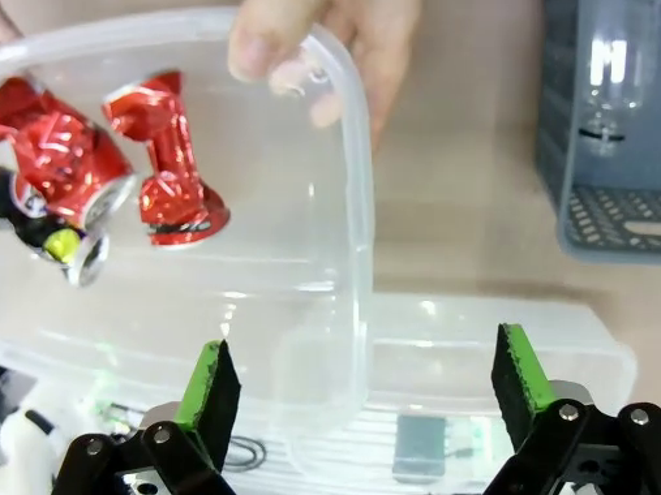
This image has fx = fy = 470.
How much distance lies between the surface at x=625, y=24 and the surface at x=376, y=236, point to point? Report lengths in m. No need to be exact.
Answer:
0.30 m
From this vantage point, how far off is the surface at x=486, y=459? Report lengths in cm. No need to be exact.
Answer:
65 cm
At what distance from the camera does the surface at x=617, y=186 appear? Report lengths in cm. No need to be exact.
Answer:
37 cm
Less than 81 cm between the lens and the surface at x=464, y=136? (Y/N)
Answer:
Y
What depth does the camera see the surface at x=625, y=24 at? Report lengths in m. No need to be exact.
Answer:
0.31 m
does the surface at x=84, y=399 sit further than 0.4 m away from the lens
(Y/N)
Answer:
Y
